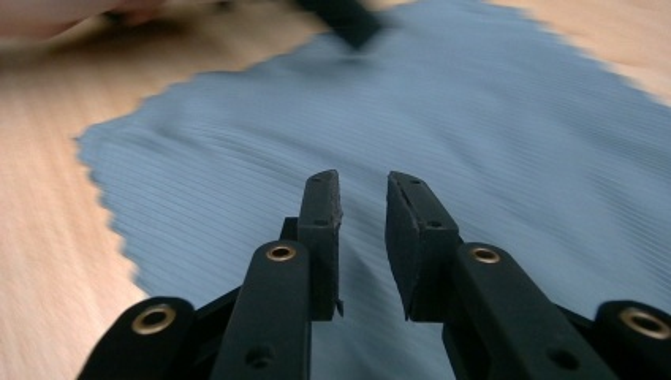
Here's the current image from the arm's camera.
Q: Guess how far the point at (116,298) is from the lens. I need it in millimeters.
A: 119 millimeters
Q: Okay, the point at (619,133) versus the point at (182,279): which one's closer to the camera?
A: the point at (182,279)
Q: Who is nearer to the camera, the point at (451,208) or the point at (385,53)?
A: the point at (451,208)
